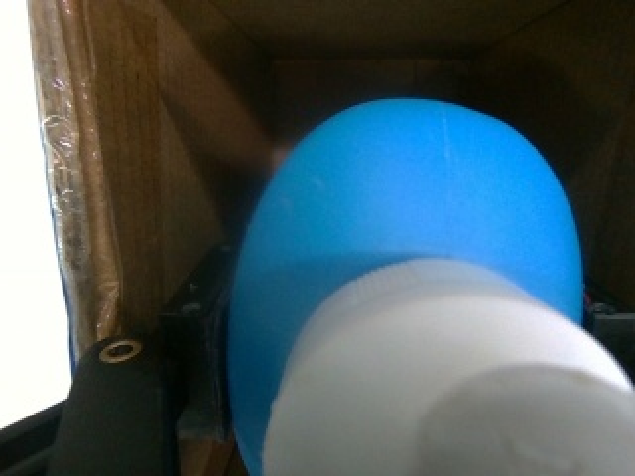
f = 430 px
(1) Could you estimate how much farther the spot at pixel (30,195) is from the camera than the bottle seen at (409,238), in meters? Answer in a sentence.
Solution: It's 0.179 m farther away.
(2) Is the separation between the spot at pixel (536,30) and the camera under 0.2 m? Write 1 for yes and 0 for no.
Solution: 1
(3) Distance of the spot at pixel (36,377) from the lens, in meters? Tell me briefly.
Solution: Roughly 0.282 m from the viewpoint.
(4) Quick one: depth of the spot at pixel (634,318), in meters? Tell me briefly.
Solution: Around 0.076 m.
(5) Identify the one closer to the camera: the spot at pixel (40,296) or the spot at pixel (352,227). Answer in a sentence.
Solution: The nearer one is the spot at pixel (352,227).
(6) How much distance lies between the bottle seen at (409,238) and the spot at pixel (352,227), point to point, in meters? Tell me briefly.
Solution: Around 0.010 m, point to point.
